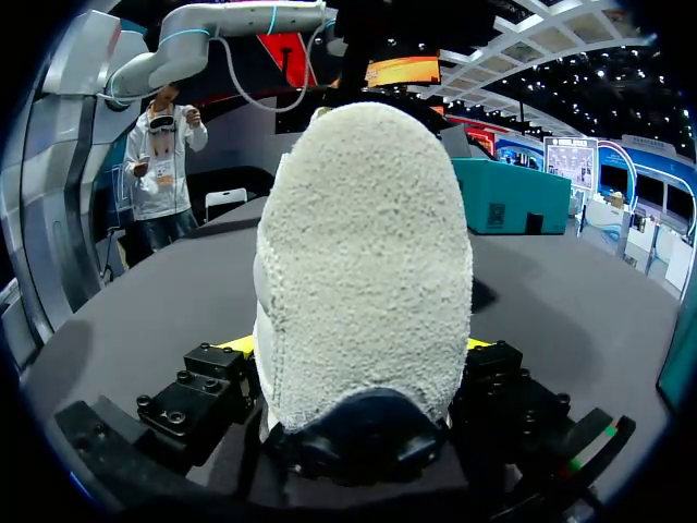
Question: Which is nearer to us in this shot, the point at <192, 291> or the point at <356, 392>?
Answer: the point at <356, 392>

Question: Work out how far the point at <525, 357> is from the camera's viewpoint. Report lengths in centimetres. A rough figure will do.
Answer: 12 centimeters

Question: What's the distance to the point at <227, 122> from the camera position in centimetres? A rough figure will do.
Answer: 220 centimeters

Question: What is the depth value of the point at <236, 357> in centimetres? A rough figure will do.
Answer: 7 centimeters

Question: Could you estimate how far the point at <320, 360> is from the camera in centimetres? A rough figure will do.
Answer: 5 centimeters

